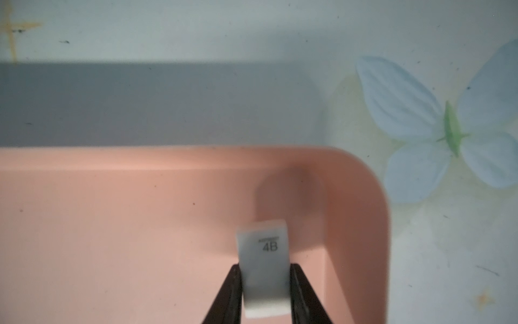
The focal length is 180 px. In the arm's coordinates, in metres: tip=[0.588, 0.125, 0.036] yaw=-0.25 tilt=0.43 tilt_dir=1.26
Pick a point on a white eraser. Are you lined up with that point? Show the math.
White eraser: pixel (263, 251)
Where the gripper would land: (261, 271)
Offset right in the picture ~ 0.000 m
Offset up in the picture ~ 0.015 m
Picture right, in the arm's axes = (cos(yaw), sin(yaw)) = (cos(-0.25), sin(-0.25)) = (0.969, -0.247)
Picture up, in the arm's axes = (-sin(yaw), cos(yaw)) = (0.247, 0.969)
Move = offset right * picture right + offset up * picture up = 0.000 * (0.969, -0.247) + 0.015 * (0.247, 0.969) = (0.004, 0.015) m
New position = tip + move = (0.588, 0.125) + (0.004, 0.015) = (0.592, 0.140) m
Length of the move = sqrt(0.004**2 + 0.015**2) = 0.016 m
Lined up (within 0.02 m)? 0.016 < 0.02, so yes
